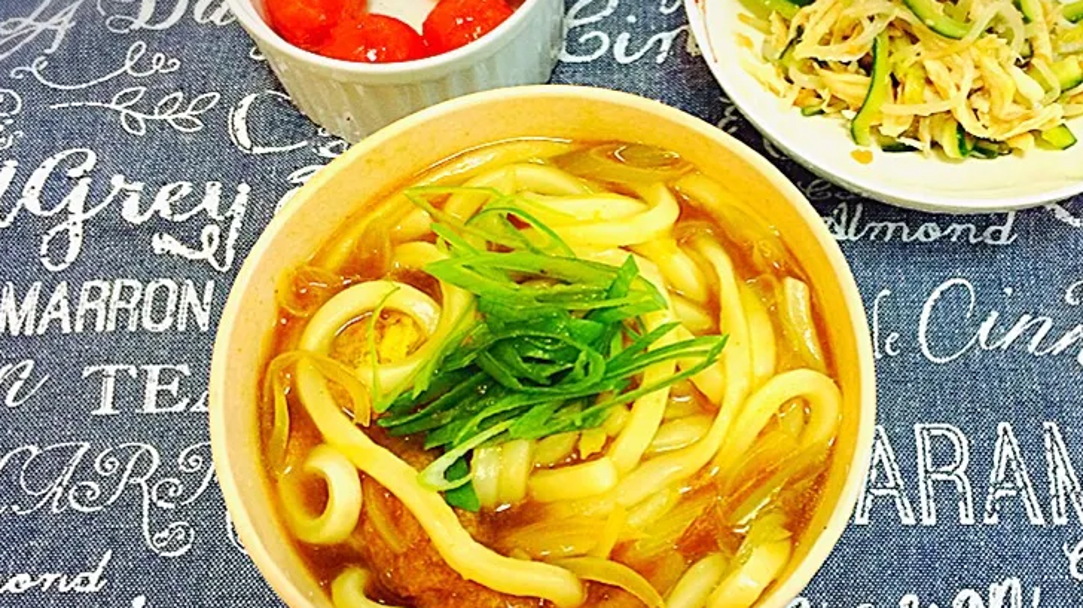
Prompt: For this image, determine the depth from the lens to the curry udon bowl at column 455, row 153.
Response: Roughly 12.8 inches.

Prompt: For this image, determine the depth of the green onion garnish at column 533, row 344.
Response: Roughly 11.7 inches.

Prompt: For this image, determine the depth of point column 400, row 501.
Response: Roughly 11.8 inches.

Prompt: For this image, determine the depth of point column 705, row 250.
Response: Roughly 12.8 inches.

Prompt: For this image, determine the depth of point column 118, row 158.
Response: Roughly 14.5 inches.

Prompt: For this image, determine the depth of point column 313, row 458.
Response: Roughly 11.9 inches.

